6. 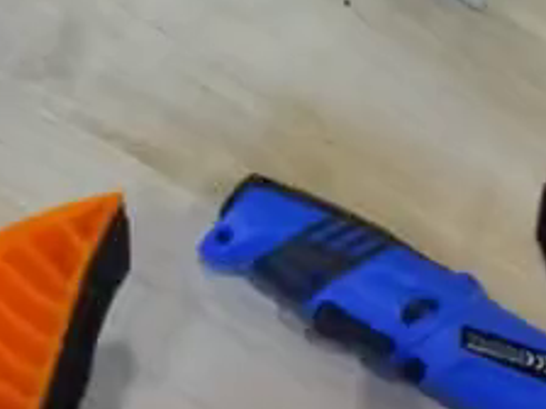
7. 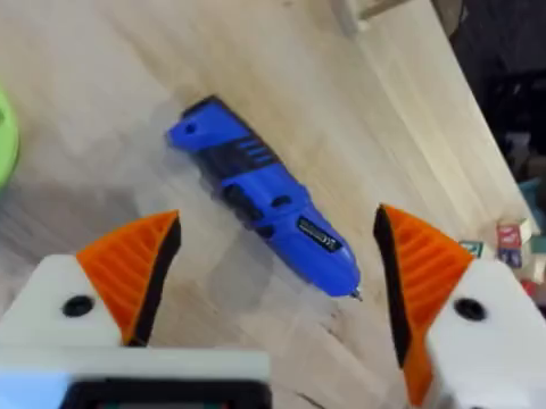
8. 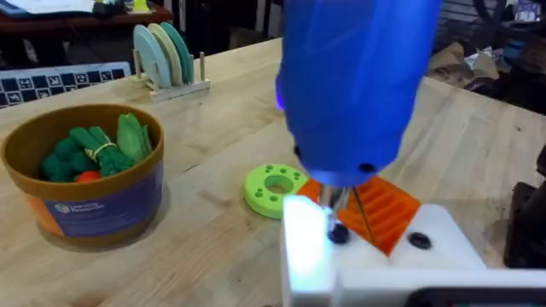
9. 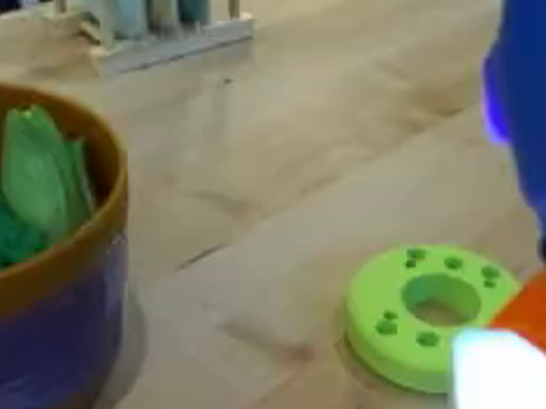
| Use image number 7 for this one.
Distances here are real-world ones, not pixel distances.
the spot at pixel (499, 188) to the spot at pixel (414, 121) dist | 22 cm. |
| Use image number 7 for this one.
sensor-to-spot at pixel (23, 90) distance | 23 cm. |
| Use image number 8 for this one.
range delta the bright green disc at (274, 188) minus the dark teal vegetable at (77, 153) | 10 cm. |
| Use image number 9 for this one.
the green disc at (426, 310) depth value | 41 cm. |
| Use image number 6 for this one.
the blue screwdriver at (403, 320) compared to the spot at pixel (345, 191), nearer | The blue screwdriver at (403, 320). |
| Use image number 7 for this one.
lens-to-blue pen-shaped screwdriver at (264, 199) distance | 29 cm. |
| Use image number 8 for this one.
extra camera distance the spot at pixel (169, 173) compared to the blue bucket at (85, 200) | 16 cm. |
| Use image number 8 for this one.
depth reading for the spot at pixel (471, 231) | 40 cm. |
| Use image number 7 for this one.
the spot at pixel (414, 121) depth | 46 cm. |
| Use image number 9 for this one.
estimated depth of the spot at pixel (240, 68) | 62 cm. |
